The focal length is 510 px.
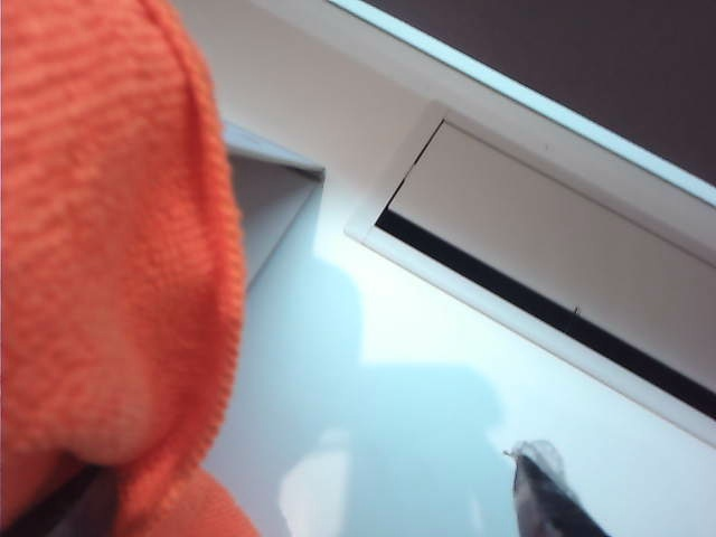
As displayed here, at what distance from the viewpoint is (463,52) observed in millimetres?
326

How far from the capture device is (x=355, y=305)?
0.879ft

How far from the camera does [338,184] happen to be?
0.979ft

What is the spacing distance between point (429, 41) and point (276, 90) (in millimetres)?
107

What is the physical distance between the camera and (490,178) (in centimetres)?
31.6

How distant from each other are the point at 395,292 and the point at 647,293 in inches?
5.89

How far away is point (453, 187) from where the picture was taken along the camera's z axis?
1.014 feet

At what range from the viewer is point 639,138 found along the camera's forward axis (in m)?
0.313

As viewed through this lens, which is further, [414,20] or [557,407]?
[414,20]

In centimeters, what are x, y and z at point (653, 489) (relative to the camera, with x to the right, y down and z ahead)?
(14.3, 11.0, 25.2)

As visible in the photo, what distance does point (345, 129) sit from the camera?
0.316 m

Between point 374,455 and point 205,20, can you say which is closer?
point 374,455

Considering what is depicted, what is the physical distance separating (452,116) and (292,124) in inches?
4.10

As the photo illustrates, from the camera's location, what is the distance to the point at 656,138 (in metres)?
0.307

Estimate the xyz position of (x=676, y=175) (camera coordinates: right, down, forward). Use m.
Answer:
(0.198, -0.058, 0.324)

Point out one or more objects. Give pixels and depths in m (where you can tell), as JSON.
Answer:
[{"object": "flat hatch", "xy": [559, 245], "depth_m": 0.303}, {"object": "cloth", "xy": [112, 269]}]

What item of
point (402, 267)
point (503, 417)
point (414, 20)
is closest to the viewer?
point (503, 417)

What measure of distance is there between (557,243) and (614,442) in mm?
113
